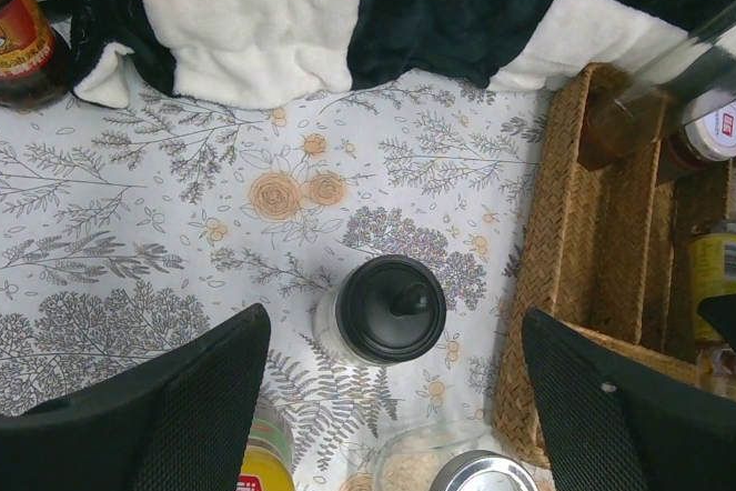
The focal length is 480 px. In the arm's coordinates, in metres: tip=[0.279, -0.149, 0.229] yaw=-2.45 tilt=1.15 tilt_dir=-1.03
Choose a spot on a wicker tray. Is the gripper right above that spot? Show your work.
Wicker tray: pixel (606, 261)
Spot straight below the gripper: (303, 350)
Error right in the image: about 0.272 m
Error up in the image: about 0.085 m
Image right, in the arm's axes = (cos(yaw), sin(yaw)) = (cos(-2.45), sin(-2.45)) = (-0.770, -0.638)
Image up, in the arm's axes = (-sin(yaw), cos(yaw)) = (0.638, -0.770)
Move = error right * image right + error up * image up = 0.272 * (-0.770, -0.638) + 0.085 * (0.638, -0.770) = (-0.155, -0.239) m
Target = tip + move = (0.279, -0.149) + (-0.155, -0.239) = (0.124, -0.388) m
Distance to move = sqrt((-0.155)^2 + (-0.239)^2) = 0.285 m
Lined up (within 0.02 m)? 0.285 >= 0.02, so no
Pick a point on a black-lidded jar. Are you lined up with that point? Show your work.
Black-lidded jar: pixel (380, 316)
Spot straight below the gripper: (303, 350)
Error right in the image: about 0.026 m
Error up in the image: about 0.015 m
Image right, in the arm's axes = (cos(yaw), sin(yaw)) = (cos(-2.45), sin(-2.45)) = (-0.770, -0.638)
Image up, in the arm's axes = (-sin(yaw), cos(yaw)) = (0.638, -0.770)
Move = error right * image right + error up * image up = 0.026 * (-0.770, -0.638) + 0.015 * (0.638, -0.770) = (-0.010, -0.028) m
Target = tip + move = (0.279, -0.149) + (-0.010, -0.028) = (0.269, -0.177) m
Distance to move = sqrt((-0.010)^2 + (-0.028)^2) = 0.030 m
Lined up (within 0.02 m)? 0.030 >= 0.02, so no
